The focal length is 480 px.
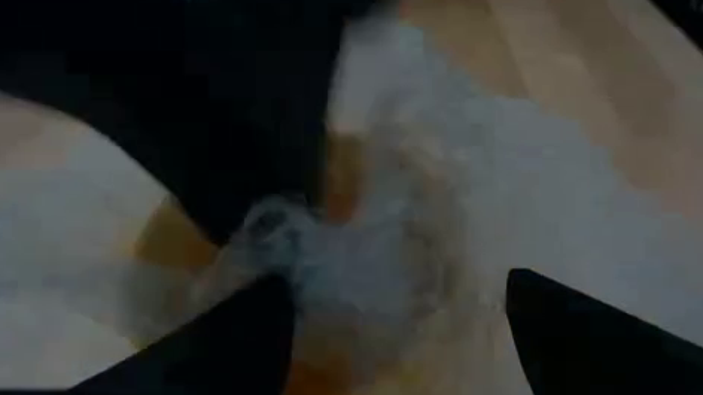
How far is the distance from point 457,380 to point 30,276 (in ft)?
0.760

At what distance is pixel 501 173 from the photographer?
266mm

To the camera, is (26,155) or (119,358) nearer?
(119,358)

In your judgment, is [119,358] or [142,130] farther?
[119,358]

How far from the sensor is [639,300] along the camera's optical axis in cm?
20.1

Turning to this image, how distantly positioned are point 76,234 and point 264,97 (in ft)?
0.818

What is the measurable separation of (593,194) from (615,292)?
60 millimetres

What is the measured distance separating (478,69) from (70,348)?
0.977 feet

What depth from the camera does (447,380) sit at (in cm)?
18.9

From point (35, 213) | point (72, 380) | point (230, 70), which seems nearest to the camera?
point (230, 70)

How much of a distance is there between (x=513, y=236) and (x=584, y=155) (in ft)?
0.242

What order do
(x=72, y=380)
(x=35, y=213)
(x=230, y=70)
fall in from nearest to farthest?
(x=230, y=70) → (x=72, y=380) → (x=35, y=213)

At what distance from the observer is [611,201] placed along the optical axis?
24.1cm

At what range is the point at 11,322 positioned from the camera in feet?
0.793

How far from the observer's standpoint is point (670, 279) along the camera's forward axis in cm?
20.6

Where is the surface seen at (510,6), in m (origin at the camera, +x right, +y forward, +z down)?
(0.132, 0.400, -0.158)

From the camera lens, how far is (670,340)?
70 mm

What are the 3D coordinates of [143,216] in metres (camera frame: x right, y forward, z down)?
(-0.122, 0.283, 0.011)

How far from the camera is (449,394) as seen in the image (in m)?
0.186

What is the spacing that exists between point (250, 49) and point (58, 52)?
28 mm

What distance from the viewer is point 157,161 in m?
0.085

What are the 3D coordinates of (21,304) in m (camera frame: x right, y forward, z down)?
(-0.172, 0.249, 0.056)
